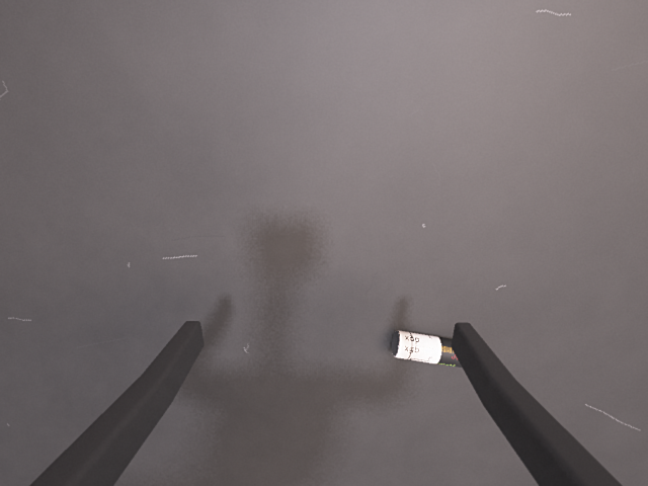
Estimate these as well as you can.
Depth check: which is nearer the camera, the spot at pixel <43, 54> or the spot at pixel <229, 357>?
the spot at pixel <43, 54>

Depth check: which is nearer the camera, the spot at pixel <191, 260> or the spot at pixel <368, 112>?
the spot at pixel <368, 112>

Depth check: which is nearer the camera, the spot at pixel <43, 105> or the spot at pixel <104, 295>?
the spot at pixel <43, 105>

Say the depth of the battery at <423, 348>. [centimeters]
16.7 cm

